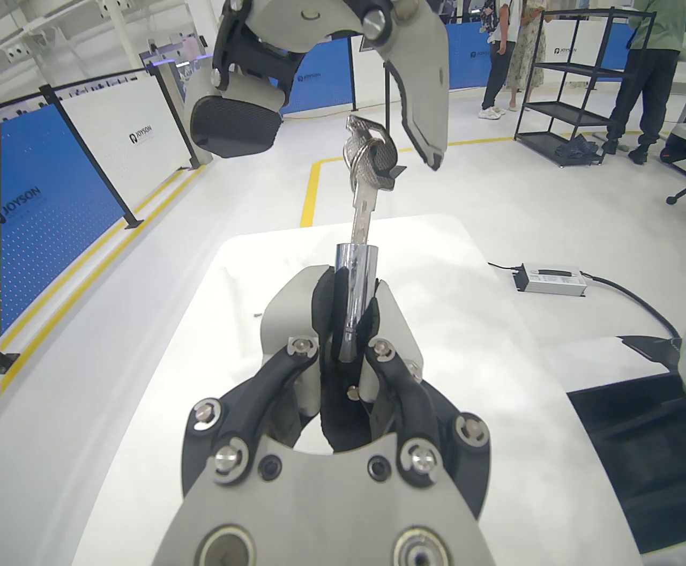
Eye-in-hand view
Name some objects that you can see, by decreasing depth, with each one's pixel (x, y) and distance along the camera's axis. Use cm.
blue barrier panel: [322, 79]; 409.3 cm
white barrier panel: [368, 69]; 391.5 cm
blue barrier panel: [470, 65]; 383.3 cm
dark cloth: [498, 74]; 296.4 cm
white barrier panel: [130, 128]; 238.7 cm
black metal shelf cart: [546, 143]; 228.3 cm
dark cloth: [579, 148]; 198.0 cm
silver power adapter: [568, 281]; 111.7 cm

